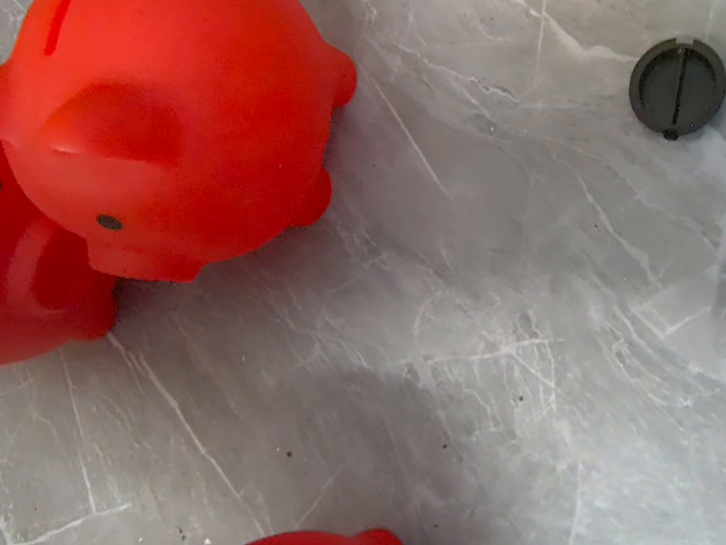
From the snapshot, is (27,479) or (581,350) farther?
(27,479)

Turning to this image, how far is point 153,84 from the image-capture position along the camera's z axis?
225 millimetres

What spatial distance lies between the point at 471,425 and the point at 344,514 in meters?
0.062

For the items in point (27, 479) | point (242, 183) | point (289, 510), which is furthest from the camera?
point (27, 479)

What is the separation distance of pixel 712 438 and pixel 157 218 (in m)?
0.197

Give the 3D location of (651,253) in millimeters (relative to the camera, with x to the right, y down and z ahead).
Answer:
(103, -6, 213)

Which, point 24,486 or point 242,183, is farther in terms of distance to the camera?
point 24,486

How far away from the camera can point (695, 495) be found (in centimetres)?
19.5

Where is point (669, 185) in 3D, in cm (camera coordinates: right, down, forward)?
(11.1, -2.9, 21.3)

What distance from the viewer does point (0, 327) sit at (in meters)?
0.297

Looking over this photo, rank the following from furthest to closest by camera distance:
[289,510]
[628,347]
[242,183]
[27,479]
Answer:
1. [27,479]
2. [289,510]
3. [242,183]
4. [628,347]

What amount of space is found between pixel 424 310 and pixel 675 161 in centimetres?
11.3

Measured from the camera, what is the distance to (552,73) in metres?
0.246

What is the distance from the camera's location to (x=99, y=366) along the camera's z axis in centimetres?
35.8

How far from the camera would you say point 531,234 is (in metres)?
0.241

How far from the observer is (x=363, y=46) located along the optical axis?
0.988 ft

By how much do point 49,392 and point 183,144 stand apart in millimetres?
193

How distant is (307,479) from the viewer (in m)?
0.283

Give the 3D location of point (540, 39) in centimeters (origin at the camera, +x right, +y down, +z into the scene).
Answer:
(7.3, -9.0, 25.1)

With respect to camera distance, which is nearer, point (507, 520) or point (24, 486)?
point (507, 520)

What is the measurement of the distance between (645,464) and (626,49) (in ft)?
0.478

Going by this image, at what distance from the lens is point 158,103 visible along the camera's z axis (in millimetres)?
224

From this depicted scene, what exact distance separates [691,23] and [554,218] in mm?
88
